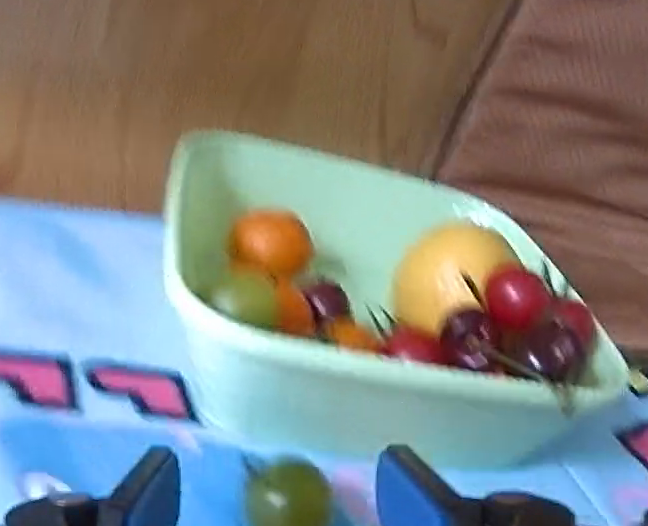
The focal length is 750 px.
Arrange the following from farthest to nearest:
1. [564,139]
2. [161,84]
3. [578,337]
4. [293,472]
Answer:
[564,139] → [161,84] → [578,337] → [293,472]

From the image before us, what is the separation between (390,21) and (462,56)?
0.181 feet

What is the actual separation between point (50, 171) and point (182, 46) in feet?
0.312

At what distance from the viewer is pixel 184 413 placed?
0.821 ft

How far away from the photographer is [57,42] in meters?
0.350

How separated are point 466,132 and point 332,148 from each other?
85 millimetres

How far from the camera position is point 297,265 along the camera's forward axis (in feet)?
1.058

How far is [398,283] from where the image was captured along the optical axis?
1.006 feet

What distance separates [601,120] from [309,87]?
0.684 ft

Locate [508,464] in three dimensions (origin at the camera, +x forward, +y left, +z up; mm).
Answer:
(273, -71, -77)

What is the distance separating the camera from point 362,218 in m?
0.373

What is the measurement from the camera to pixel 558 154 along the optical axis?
19.15 inches

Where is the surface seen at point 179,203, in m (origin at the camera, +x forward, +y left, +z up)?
(0.275, 0.054, 0.022)

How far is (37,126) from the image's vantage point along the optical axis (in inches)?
14.31

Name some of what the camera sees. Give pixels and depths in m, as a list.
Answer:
- green bowl [370, 412]: 0.233 m

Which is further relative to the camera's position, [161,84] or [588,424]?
[161,84]

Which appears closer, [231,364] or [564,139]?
[231,364]

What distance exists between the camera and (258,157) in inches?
13.95
